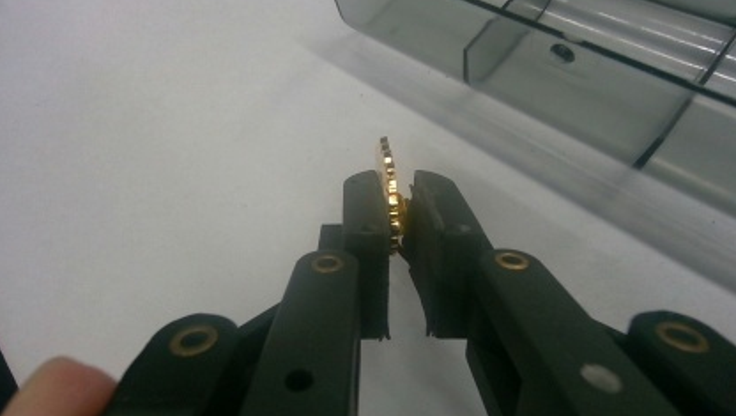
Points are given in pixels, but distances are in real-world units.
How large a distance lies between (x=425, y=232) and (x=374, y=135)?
6.8 centimetres

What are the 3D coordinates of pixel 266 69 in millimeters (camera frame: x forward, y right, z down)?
(171, -45, -61)

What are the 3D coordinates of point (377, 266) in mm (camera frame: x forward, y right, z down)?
(79, 2, 12)

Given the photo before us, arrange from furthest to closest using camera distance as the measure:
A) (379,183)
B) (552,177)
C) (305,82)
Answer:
(305,82) → (552,177) → (379,183)

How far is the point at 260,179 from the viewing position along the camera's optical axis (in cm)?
14.8

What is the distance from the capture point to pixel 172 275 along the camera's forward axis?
141mm

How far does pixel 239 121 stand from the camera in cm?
16.2

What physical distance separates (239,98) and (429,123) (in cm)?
8.4

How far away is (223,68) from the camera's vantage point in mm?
177

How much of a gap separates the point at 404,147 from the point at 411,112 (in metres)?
0.02

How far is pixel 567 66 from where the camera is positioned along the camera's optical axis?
0.10m

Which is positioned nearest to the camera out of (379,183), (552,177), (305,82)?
(379,183)

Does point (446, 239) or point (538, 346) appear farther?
point (446, 239)

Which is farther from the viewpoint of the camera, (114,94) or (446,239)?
(114,94)

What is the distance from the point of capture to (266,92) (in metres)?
0.17

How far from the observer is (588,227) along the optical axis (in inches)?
4.57

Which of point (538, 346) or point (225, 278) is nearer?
point (538, 346)

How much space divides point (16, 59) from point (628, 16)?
1.004 feet

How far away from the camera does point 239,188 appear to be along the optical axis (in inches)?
5.86

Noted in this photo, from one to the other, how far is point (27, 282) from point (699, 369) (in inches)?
8.24

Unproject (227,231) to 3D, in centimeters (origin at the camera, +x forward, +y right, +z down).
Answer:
(14.3, -5.2, 0.9)

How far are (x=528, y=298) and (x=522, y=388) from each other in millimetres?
14

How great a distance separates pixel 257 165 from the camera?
151mm
